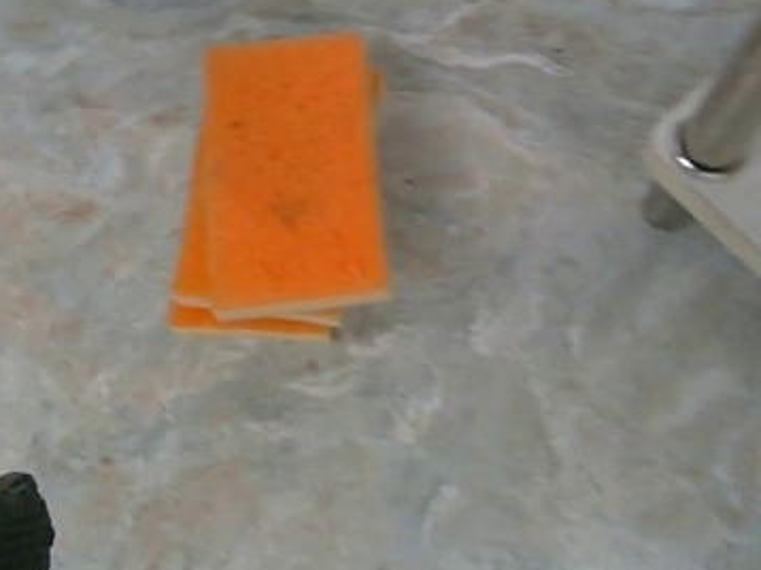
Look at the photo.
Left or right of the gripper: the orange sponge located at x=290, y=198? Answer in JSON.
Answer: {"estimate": "left"}
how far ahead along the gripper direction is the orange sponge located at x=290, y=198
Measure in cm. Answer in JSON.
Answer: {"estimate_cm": 22.3}
